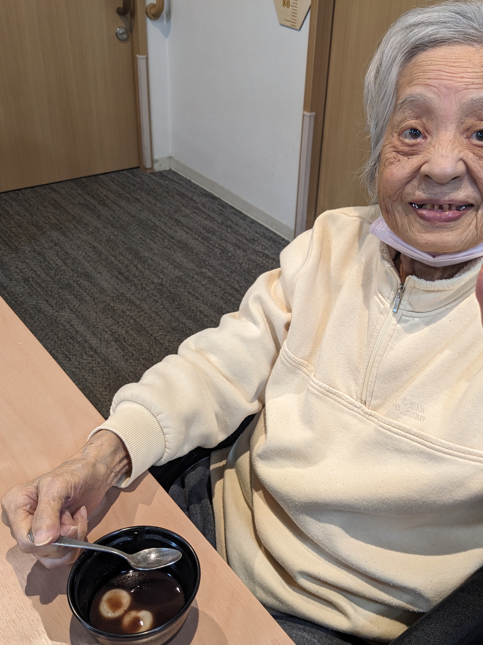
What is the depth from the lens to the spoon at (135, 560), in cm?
59.8
